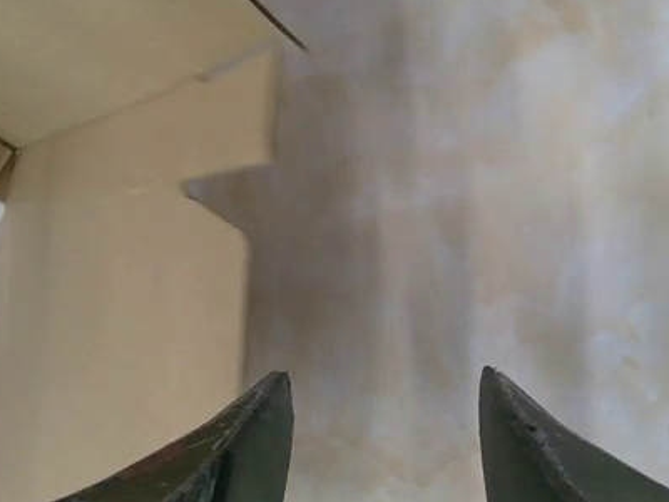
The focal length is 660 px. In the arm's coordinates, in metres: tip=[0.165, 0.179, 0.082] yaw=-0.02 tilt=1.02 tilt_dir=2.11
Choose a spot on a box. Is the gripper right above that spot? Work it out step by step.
Box: at (71, 64)
Going straight down, the gripper lands at: (542, 349)
Offset right in the image ≈ -0.111 m
Offset up in the image ≈ 0.086 m
Image right, in the arm's axes = (cos(yaw), sin(yaw)) = (cos(-0.02), sin(-0.02)) = (1.000, -0.020)
Image up, in the arm's axes = (-sin(yaw), cos(yaw)) = (0.020, 1.000)
Move = offset right × image right + offset up × image up = -0.111 × (1.000, -0.020) + 0.086 × (0.020, 1.000) = (-0.109, 0.088) m
Goal = tip + move = (0.165, 0.179) + (-0.109, 0.088) = (0.056, 0.267) m
Distance to move = √((-0.109)² + 0.088²) = 0.140 m
Lined up (within 0.02 m)? 0.140 ≥ 0.02, so no
